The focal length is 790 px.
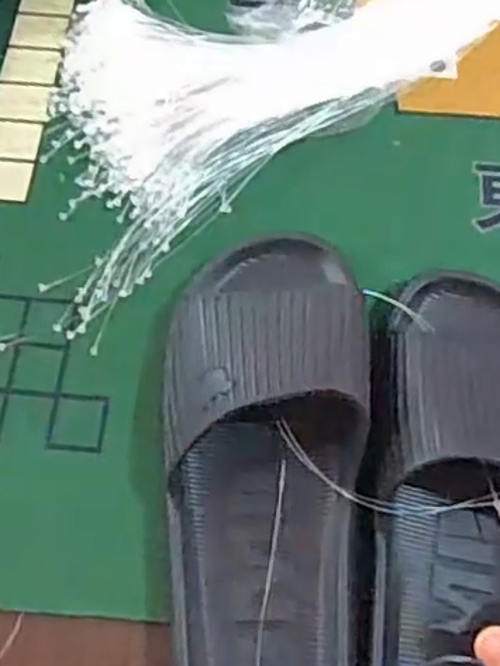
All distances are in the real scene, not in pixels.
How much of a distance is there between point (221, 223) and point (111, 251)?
69 millimetres

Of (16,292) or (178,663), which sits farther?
(16,292)

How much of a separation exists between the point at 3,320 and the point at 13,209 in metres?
0.08

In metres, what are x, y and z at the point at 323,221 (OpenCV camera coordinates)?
(0.046, -0.071, 0.496)

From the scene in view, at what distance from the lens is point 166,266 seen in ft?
1.54

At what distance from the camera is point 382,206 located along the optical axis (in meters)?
0.50

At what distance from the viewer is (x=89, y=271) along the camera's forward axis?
47.0 cm

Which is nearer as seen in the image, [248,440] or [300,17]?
[248,440]

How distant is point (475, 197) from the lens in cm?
49.8

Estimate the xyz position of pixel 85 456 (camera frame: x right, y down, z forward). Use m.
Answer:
(-0.090, 0.067, 0.437)

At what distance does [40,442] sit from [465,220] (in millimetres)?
289

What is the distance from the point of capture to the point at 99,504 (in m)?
0.43

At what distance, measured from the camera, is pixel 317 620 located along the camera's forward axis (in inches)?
15.26

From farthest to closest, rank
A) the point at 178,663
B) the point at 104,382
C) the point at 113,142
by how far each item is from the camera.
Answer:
the point at 113,142 → the point at 104,382 → the point at 178,663

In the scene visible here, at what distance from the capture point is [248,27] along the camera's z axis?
1.689 feet

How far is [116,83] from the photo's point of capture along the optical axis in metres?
0.51

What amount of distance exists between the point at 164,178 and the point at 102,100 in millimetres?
73

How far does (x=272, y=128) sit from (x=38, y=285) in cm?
17.4

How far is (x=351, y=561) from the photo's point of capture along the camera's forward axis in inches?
15.41

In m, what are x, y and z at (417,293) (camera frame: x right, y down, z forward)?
(0.094, -0.023, 0.444)

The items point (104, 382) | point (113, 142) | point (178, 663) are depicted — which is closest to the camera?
point (178, 663)

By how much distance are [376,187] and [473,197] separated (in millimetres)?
62
